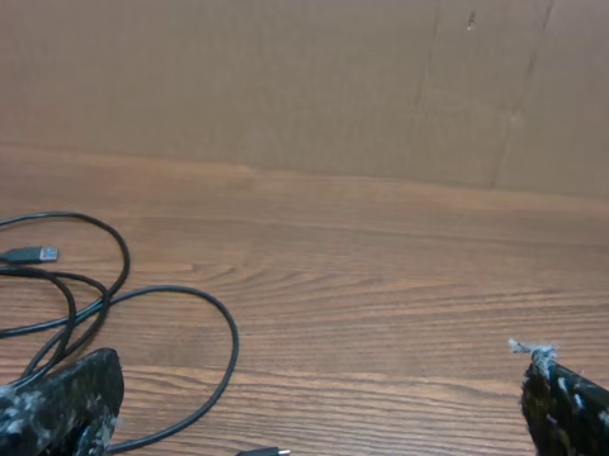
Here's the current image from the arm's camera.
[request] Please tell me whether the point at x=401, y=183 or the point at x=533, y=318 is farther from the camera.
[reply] point at x=401, y=183
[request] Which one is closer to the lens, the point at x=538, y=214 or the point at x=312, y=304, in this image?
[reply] point at x=312, y=304
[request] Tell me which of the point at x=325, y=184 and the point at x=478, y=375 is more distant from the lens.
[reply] point at x=325, y=184
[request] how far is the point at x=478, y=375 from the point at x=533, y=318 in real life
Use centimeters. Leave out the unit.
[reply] 10.2
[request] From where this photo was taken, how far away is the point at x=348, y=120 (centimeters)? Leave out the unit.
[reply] 58.3
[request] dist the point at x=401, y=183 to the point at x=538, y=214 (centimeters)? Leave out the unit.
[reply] 19.5
